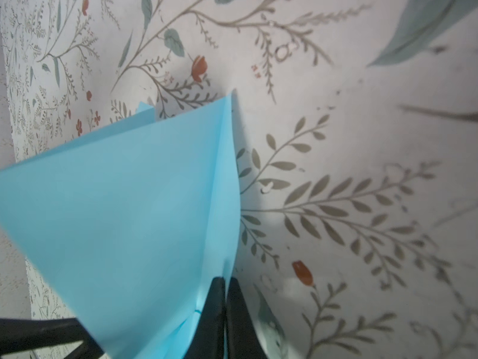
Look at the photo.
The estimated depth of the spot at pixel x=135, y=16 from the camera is 12.9 centimetres.
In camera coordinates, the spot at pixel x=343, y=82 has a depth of 6.9 centimetres.
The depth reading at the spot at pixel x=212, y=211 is 10.5 centimetres.
